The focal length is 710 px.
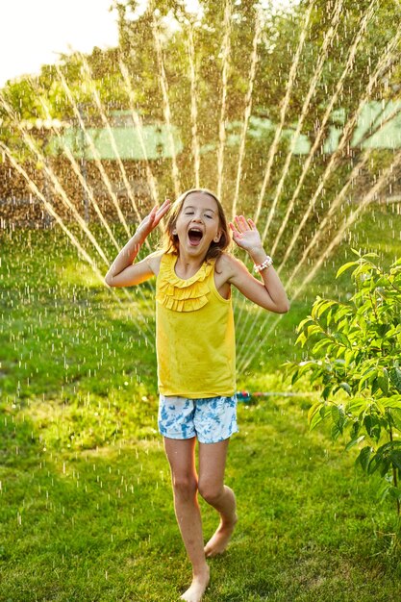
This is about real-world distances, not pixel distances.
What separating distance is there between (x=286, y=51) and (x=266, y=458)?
275 inches

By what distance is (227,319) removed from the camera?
9.41 ft

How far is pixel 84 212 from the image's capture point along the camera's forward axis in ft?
42.1

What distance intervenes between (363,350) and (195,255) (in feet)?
2.50

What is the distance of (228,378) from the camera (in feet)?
9.37

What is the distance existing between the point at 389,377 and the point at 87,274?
6962mm

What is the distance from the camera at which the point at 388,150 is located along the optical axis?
37.9ft

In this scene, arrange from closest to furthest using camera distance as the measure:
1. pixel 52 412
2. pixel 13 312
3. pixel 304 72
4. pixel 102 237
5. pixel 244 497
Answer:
1. pixel 244 497
2. pixel 52 412
3. pixel 13 312
4. pixel 304 72
5. pixel 102 237

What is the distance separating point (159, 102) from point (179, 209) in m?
8.43

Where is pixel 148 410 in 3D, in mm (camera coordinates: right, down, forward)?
(-368, 773, 5051)

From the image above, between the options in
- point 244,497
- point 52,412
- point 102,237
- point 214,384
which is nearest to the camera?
point 214,384

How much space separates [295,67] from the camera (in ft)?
32.1

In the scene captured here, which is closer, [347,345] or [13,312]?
[347,345]

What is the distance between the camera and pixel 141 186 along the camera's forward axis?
499 inches

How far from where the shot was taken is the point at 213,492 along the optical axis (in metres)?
2.89

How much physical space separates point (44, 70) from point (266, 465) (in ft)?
30.8

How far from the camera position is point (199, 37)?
995 cm

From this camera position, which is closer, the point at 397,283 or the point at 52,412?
the point at 397,283

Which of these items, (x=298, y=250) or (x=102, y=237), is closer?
(x=298, y=250)

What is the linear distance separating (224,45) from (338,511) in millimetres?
7829

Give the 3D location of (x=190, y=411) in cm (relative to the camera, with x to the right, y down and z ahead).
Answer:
(-4, 44, 286)

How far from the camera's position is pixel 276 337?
6.68m

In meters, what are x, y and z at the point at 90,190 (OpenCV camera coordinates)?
(-1.97, -1.98, 12.84)
